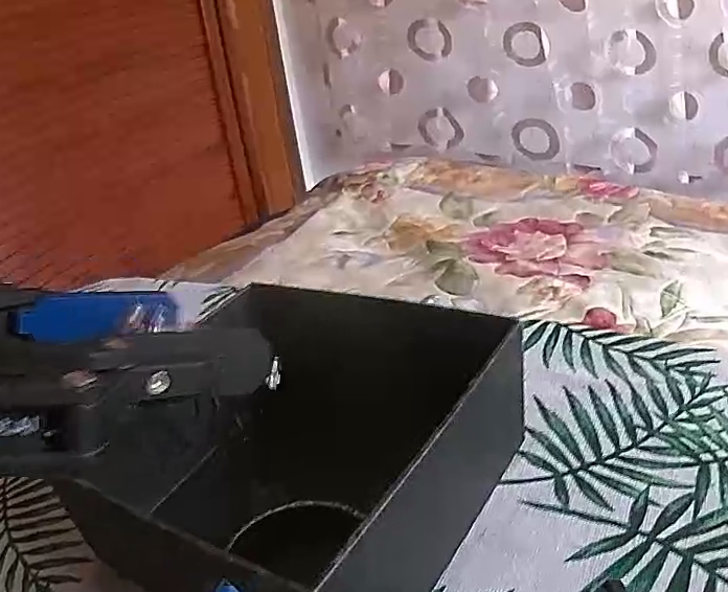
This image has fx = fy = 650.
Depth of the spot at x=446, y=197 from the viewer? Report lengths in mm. 1341
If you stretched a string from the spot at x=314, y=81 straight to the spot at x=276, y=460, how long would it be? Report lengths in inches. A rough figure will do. 88
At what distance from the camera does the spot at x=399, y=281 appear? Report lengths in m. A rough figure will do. 1.03
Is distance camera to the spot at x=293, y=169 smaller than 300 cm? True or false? true
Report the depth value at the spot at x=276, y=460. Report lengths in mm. 259
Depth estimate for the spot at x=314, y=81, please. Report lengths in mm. 2304
